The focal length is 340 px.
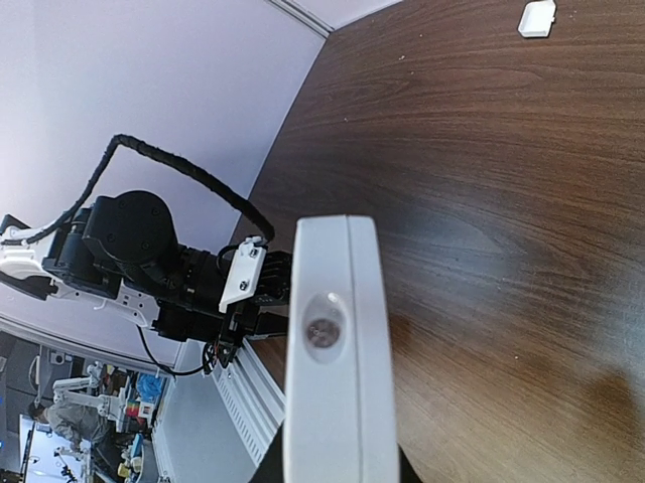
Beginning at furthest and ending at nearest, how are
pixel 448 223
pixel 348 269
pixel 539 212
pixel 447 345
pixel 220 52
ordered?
1. pixel 220 52
2. pixel 448 223
3. pixel 447 345
4. pixel 539 212
5. pixel 348 269

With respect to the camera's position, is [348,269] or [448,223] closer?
[348,269]

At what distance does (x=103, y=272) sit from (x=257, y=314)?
0.14 metres

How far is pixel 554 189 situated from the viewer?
240mm

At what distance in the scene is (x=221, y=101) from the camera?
74.3 centimetres

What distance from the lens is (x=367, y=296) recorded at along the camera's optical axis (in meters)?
0.07

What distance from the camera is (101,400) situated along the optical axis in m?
1.10

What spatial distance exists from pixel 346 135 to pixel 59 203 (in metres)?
0.64

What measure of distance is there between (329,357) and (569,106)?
0.32 metres

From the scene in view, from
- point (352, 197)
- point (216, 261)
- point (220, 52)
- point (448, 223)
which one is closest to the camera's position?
point (216, 261)

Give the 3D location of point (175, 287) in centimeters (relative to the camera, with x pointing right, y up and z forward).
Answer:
(-13.3, -4.2, 27.9)

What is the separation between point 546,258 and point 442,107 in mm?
228

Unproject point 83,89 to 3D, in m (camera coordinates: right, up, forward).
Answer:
(-0.540, 0.333, 0.571)

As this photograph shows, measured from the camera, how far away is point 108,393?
117.6 cm

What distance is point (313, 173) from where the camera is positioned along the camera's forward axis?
0.57 metres

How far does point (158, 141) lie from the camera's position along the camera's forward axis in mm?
691

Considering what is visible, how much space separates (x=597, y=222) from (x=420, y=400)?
0.21 meters

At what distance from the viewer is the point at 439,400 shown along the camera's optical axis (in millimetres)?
260

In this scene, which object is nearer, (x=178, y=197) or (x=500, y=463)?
(x=500, y=463)

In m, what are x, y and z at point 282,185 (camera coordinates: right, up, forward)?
(-0.086, 0.104, 0.650)

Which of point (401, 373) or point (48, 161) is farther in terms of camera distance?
point (48, 161)

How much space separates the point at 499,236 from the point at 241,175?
664 millimetres

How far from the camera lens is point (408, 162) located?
39.4 cm
